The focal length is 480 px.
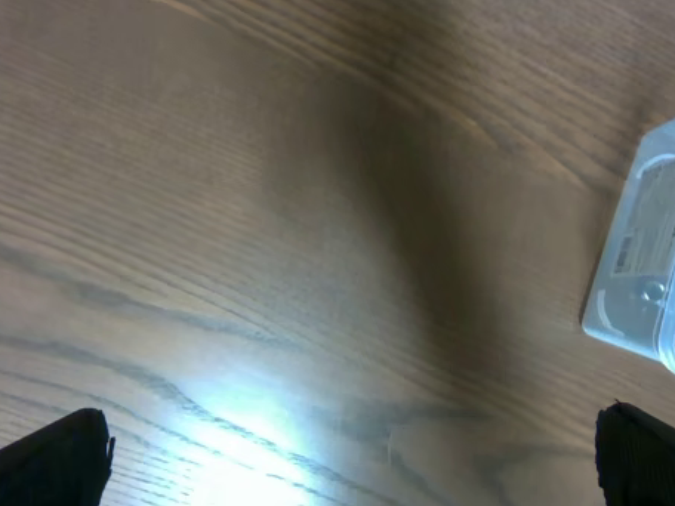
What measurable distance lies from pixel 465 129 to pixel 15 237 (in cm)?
31.1

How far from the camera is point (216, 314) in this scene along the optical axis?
12.82 inches

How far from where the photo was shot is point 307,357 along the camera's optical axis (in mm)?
330

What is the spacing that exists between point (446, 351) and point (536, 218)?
118mm

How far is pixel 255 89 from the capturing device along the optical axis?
33.3 cm

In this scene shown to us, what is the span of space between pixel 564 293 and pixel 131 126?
1.070 ft

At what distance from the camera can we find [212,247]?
32.7 cm

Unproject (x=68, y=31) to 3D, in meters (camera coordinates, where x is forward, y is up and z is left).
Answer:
(0.324, 0.146, 0.176)

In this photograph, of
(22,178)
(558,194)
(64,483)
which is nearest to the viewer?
(64,483)

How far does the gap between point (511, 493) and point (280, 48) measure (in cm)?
35.7

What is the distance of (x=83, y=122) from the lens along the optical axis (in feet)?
1.06

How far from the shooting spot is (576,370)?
0.34m

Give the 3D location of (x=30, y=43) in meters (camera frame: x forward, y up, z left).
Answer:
(0.322, 0.136, 0.200)

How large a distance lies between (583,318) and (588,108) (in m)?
0.16

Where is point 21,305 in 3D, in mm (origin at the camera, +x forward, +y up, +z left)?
(316, -34, 202)

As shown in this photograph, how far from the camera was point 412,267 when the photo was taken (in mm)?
338

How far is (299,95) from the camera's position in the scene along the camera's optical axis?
336 mm

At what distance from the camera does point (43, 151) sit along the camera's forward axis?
320 mm

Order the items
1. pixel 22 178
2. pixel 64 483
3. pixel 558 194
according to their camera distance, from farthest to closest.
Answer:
pixel 558 194, pixel 22 178, pixel 64 483

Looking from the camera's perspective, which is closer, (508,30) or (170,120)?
(170,120)

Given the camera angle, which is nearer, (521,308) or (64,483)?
(64,483)

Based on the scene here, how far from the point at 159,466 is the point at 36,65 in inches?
10.81

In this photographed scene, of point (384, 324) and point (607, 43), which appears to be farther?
point (607, 43)
